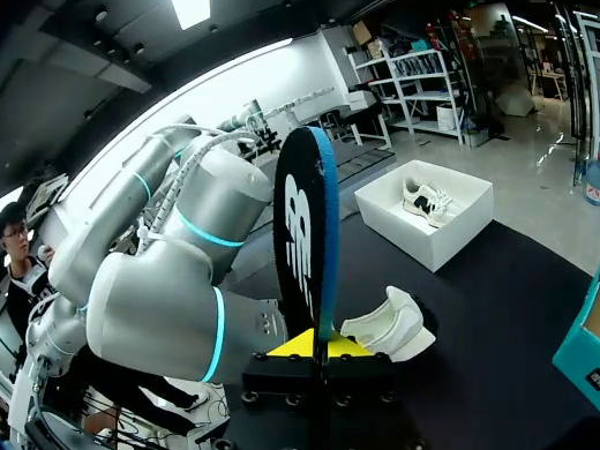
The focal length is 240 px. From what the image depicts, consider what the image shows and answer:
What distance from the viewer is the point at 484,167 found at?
6.932 feet

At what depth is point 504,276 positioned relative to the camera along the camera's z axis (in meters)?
0.45

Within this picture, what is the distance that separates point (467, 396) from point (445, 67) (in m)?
3.48

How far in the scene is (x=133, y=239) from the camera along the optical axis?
6.093 feet

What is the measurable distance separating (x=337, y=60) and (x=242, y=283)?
4918 mm

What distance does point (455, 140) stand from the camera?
2959 mm

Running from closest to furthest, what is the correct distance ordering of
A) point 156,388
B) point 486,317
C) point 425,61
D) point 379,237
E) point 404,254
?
point 486,317, point 404,254, point 379,237, point 156,388, point 425,61

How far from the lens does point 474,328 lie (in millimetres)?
401

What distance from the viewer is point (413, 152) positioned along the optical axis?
312.3cm

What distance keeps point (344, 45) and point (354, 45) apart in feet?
0.75

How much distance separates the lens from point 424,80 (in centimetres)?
330.9

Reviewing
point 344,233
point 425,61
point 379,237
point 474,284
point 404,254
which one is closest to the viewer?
point 474,284

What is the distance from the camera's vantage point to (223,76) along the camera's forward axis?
386.7cm

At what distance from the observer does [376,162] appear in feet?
4.59

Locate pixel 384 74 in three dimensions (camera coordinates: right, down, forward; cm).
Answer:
(161.5, -307.7, 398.8)

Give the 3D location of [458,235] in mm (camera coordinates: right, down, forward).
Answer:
(431, 24, 559)

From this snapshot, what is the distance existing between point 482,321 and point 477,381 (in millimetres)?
148

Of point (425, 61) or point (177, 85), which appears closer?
point (425, 61)

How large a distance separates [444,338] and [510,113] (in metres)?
5.07

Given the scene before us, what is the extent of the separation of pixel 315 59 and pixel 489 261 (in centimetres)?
507.4

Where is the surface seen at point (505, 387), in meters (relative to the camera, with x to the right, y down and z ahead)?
(0.394, 0.311, 0.257)

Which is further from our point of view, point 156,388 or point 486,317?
point 156,388

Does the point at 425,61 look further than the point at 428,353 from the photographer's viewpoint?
Yes
